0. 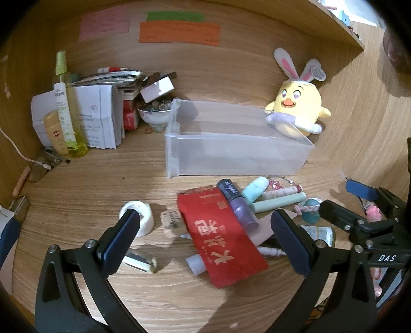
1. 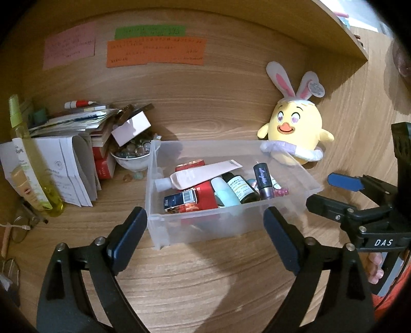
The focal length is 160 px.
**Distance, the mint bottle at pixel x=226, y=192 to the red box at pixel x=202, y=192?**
Around 3.6 centimetres.

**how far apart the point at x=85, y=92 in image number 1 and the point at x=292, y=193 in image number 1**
47.7 centimetres

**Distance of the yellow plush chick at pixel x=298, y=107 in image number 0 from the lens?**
33.9 centimetres, roughly.

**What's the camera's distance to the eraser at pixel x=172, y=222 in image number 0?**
Roughly 16.4 centimetres from the viewpoint.

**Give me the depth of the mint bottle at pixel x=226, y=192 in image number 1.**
Approximately 23.0 centimetres.

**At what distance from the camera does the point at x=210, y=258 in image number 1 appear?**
Approximately 18.1 centimetres.

